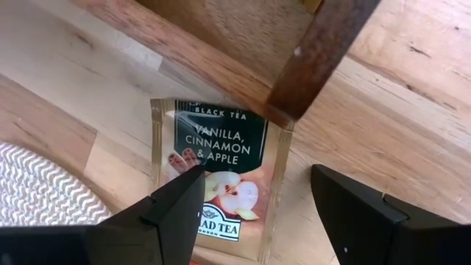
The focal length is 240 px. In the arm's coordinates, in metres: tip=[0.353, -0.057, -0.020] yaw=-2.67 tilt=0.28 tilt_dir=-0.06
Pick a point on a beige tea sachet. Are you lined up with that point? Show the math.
Beige tea sachet: pixel (220, 165)
Where the gripper would land: (262, 173)
Error right in the picture ≈ -0.016 m
Error up in the picture ≈ 0.007 m
Picture right, in the arm's axes = (cos(yaw), sin(yaw)) = (cos(-2.67), sin(-2.67)) = (-0.891, -0.454)
Picture up, in the arm's axes = (-sin(yaw), cos(yaw)) = (0.454, -0.891)
Move = error right × picture right + error up × picture up = -0.016 × (-0.891, -0.454) + 0.007 × (0.454, -0.891) = (0.017, 0.001) m
Goal = tip + move = (0.353, -0.057) + (0.017, 0.001) = (0.370, -0.056) m
Distance to move = √(0.017² + 0.001²) = 0.017 m
Lined up (within 0.02 m)? 0.017 < 0.02, so yes
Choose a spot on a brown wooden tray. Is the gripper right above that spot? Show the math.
Brown wooden tray: pixel (220, 59)
Where the gripper would land: (262, 173)
Error right in the picture ≈ -0.016 m
Error up in the picture ≈ 0.050 m
Picture right, in the arm's axes = (cos(yaw), sin(yaw)) = (cos(-2.67), sin(-2.67)) = (-0.891, -0.454)
Picture up, in the arm's axes = (-sin(yaw), cos(yaw)) = (0.454, -0.891)
Move = error right × picture right + error up × picture up = -0.016 × (-0.891, -0.454) + 0.050 × (0.454, -0.891) = (0.037, -0.037) m
Goal = tip + move = (0.353, -0.057) + (0.037, -0.037) = (0.390, -0.094) m
Distance to move = √(0.037² + (-0.037)²) = 0.052 m
Lined up (within 0.02 m)? 0.052 ≥ 0.02, so no
